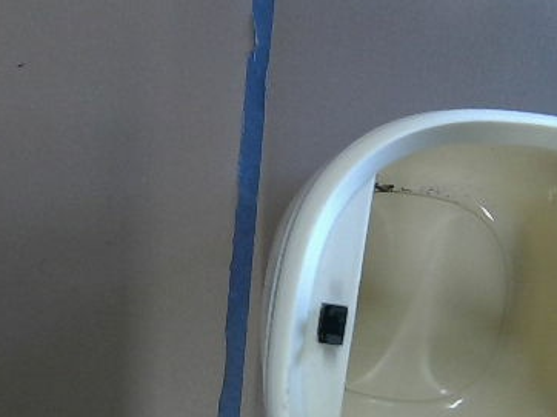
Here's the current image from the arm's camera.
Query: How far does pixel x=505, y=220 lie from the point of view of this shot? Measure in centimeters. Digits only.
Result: 33.7
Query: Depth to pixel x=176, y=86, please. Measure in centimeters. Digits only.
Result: 33.3
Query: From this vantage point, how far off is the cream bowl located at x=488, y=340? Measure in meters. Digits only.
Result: 0.340
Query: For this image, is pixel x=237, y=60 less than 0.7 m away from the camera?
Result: yes
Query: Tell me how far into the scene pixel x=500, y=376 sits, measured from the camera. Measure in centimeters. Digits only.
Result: 33.7
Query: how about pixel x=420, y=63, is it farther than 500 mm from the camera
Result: no
